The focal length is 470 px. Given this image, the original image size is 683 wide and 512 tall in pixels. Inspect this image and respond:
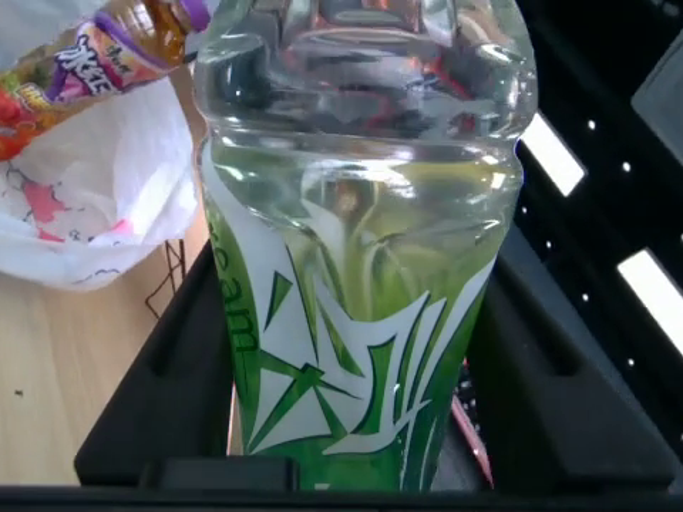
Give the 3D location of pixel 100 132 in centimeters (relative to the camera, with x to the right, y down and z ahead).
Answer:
(-24.0, -12.2, 44.9)

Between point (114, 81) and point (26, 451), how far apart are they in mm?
275

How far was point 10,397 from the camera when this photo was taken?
11.18 inches

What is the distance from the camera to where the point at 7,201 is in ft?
1.24

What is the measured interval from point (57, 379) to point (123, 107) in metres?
0.27

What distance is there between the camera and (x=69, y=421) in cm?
32.3

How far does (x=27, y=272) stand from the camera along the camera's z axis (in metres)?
0.31

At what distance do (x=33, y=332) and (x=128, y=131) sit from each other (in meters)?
0.22

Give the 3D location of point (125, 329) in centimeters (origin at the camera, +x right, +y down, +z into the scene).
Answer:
(-22.0, 7.5, 46.3)

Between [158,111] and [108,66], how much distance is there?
0.11m

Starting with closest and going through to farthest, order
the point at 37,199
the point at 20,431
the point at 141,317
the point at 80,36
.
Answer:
the point at 20,431
the point at 80,36
the point at 37,199
the point at 141,317

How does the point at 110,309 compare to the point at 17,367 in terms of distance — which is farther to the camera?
the point at 110,309

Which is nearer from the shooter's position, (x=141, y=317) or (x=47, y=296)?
(x=47, y=296)

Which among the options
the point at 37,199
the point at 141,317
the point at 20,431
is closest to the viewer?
the point at 20,431

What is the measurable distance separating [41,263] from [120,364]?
14.4cm

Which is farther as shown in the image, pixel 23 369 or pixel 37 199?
pixel 37 199

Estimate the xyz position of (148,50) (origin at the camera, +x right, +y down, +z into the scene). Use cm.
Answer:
(-15.2, -16.2, 35.7)

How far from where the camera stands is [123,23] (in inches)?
13.67

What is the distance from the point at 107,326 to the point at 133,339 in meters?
0.04

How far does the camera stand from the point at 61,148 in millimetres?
451

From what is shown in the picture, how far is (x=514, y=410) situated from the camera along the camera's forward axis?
0.08 metres

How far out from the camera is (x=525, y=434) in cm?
7.9

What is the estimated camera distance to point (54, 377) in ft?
1.08
